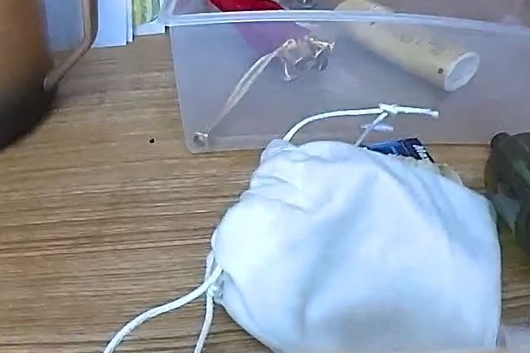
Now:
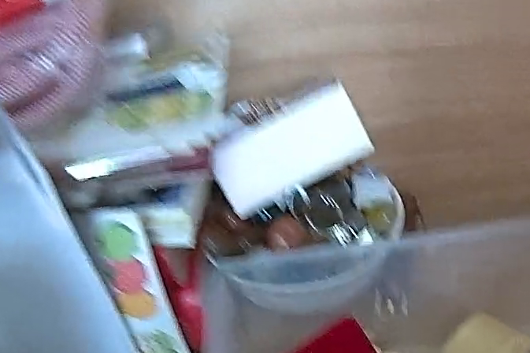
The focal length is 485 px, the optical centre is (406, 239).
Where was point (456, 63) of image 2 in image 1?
out of view
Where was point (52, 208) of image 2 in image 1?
out of view
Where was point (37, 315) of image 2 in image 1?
out of view
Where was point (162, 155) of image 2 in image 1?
out of view
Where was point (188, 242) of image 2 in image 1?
out of view
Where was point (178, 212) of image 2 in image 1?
out of view
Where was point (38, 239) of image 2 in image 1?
out of view
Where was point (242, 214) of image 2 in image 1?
out of view
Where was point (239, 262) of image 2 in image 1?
out of view
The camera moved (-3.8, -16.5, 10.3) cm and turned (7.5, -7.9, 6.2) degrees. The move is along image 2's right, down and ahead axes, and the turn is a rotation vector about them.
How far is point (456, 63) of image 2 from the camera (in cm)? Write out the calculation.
Same point in image 1: out of view, so can't triangulate
Depth by eye ≈ 28.1 cm
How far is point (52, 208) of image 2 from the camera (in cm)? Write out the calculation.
Same point in image 1: out of view, so can't triangulate
Depth by eye ≈ 13.4 cm
